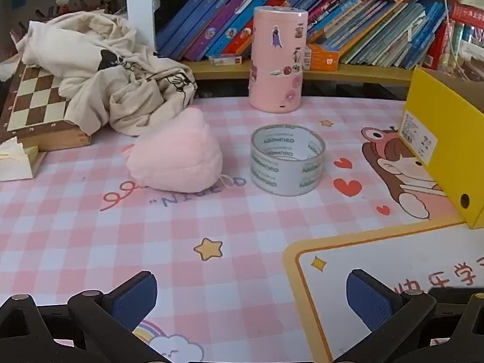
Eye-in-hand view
How wide should I open the fingers to get around the pink canister?
8 centimetres
How far back from the lens is the yellow box?
29 centimetres
What's the distance from my viewpoint to the pink-and-white checked desk mat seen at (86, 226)?
30 centimetres
how far away is the pink canister from the camera in this shot
45 centimetres
